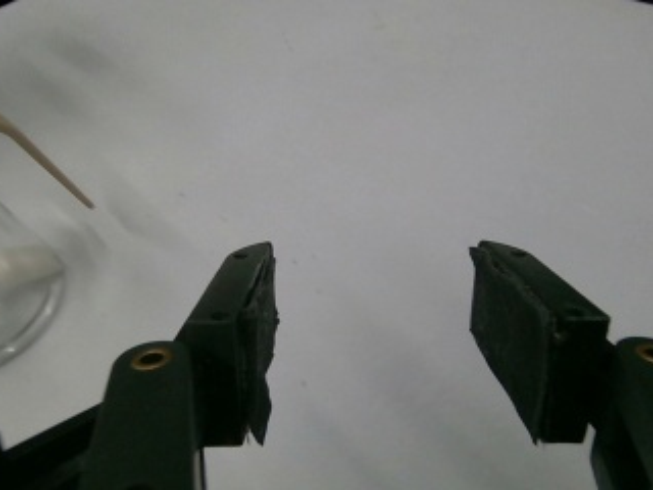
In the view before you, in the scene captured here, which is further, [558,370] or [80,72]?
[80,72]

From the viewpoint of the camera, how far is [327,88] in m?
0.306

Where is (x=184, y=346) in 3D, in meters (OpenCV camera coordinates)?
(-0.022, 0.016, 0.070)

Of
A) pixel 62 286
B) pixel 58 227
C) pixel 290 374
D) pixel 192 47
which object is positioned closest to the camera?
pixel 290 374

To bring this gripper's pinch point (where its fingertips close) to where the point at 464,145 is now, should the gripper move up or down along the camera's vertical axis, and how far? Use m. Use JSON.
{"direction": "up", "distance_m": 0.064}

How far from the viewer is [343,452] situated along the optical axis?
17.1 cm

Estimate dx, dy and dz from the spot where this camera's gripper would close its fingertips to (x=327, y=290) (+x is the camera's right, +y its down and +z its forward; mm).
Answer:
(-11, 16, 101)

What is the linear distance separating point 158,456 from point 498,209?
211mm

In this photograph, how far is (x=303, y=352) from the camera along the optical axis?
7.74 inches

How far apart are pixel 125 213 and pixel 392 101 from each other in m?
0.180

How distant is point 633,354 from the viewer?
66 millimetres

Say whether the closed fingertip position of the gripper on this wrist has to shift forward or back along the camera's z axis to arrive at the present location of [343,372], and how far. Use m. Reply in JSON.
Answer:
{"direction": "forward", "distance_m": 0.077}

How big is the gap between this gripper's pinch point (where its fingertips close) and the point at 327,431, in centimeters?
9.4

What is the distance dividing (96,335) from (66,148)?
159 mm

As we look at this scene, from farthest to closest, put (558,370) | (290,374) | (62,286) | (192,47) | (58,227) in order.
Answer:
(192,47), (58,227), (62,286), (290,374), (558,370)

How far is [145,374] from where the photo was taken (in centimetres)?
6.4

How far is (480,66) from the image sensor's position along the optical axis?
0.979 feet

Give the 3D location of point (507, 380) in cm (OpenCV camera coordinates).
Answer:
(3.6, 2.7, 8.6)

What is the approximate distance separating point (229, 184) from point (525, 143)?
0.568 ft

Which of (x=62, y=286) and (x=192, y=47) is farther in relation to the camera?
(x=192, y=47)

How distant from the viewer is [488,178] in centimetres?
24.0

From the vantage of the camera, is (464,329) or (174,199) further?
(174,199)

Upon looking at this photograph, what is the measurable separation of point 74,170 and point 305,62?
0.176 m

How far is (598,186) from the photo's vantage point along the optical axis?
8.94 inches

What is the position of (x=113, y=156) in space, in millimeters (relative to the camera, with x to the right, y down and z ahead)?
(-141, -59, 296)

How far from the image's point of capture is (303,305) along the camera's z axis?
0.210m
